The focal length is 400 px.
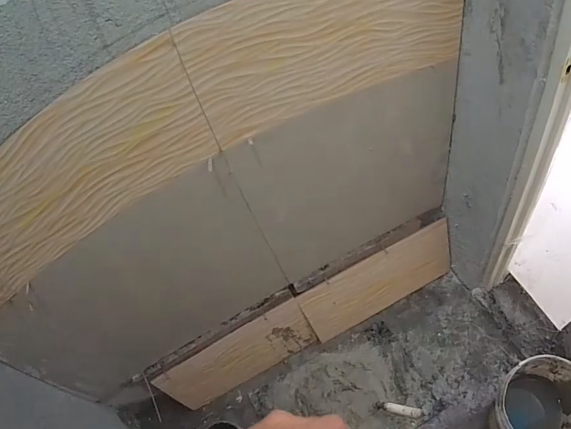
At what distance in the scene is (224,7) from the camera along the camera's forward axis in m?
0.637

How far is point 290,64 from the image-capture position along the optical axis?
763 millimetres

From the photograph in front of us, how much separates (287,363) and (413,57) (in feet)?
3.904

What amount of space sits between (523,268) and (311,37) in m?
1.224

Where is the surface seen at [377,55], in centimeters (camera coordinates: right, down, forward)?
(18.1, -35.9, 82.5)

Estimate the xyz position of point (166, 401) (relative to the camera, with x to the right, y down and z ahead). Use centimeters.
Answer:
(-52.1, 70.5, 143.7)

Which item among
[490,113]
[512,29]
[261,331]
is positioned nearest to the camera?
[512,29]

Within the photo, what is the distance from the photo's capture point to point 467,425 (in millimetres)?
1158

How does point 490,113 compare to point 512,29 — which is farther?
point 490,113

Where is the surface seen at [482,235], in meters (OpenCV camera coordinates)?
(0.648, 0.057, 1.204)

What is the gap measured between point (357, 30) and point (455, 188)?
701 millimetres

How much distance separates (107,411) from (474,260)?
1.569 m

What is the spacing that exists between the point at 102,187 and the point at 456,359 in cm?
132.1

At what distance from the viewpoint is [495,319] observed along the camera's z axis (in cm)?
135.4

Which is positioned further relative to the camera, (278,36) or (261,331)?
(261,331)

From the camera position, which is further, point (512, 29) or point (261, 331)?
point (261, 331)

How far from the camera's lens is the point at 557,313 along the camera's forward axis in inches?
47.76

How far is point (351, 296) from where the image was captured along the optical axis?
1385 mm

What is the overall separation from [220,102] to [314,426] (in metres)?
0.645

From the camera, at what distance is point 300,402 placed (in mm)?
1376

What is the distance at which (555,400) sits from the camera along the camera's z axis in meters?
1.083

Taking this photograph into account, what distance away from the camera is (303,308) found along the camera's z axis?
1375mm

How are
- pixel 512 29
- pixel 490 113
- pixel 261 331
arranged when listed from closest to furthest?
pixel 512 29 < pixel 490 113 < pixel 261 331
